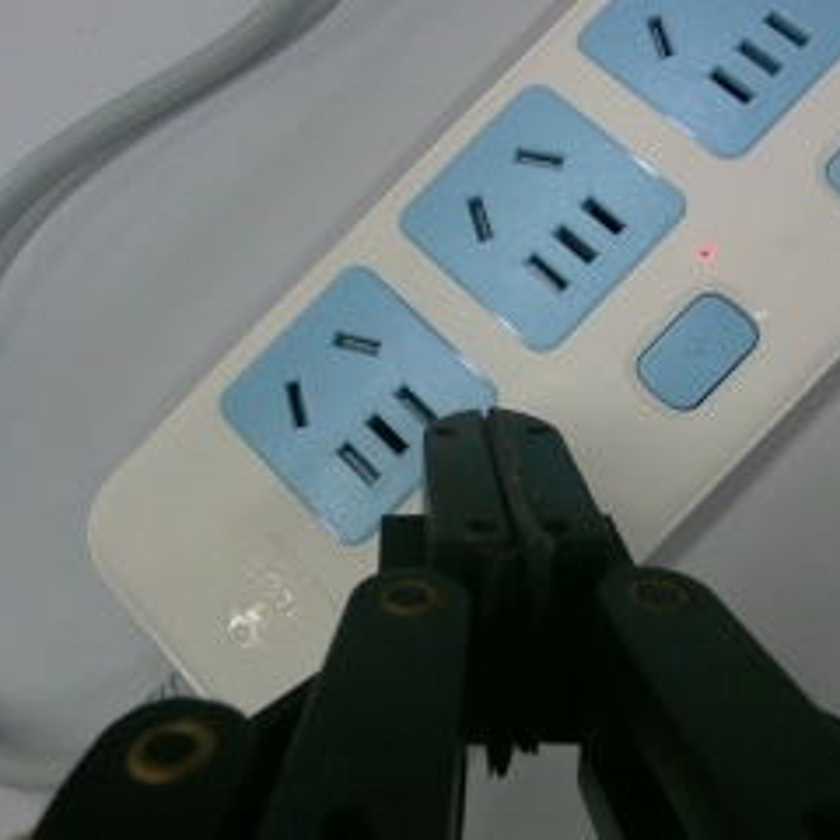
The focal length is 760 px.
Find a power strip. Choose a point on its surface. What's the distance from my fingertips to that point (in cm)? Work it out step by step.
Where the fingertips would meet: at (488, 471), depth ≈ 11.4 cm
Power strip: at (705, 183), depth ≈ 11.8 cm
Forward = object depth - fingertip depth = 11.8 - 11.4 = 0.4 cm
Right of the fingertips ≈ 3.4 cm
Down from the fingertips ≈ -4.5 cm
Straight-line distance = sqrt(forward^2 + right^2 + down^2) = sqrt(0.4^2 + 3.4^2 + (-4.5)^2) = 5.7 cm
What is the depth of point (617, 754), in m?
0.070
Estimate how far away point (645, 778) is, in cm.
6.6
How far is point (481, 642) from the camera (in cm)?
7.6
